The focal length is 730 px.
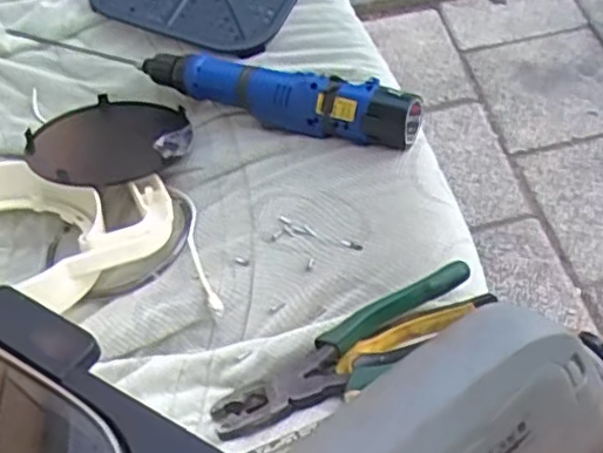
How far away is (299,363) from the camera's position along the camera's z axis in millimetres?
509

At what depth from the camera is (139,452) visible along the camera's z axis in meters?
0.319

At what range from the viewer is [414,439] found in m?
0.166

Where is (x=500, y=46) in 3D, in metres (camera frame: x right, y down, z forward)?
(0.327, -0.296, 1.169)

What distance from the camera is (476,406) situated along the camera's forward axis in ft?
0.560

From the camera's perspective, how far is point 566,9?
117.0 cm

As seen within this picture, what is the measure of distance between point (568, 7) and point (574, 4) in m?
0.014

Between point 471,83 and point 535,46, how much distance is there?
135 millimetres

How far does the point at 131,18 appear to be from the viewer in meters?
0.743

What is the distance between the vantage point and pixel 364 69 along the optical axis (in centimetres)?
66.9

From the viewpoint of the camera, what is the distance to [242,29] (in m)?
0.713

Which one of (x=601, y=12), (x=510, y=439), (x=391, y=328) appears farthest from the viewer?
(x=601, y=12)

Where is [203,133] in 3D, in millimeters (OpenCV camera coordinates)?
(-89, -85, 671)

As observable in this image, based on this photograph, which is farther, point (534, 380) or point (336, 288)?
point (336, 288)

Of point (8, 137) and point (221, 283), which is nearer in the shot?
point (221, 283)

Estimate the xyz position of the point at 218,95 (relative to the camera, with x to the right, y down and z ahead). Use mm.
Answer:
(-74, -118, 660)

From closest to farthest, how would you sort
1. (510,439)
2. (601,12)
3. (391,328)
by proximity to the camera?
1. (510,439)
2. (391,328)
3. (601,12)

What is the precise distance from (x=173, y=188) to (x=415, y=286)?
248 mm

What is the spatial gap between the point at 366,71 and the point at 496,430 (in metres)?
0.532

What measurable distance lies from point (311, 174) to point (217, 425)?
0.749 ft

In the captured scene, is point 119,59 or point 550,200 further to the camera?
point 550,200

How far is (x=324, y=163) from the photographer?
616 mm

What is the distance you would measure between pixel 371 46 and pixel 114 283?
0.320m
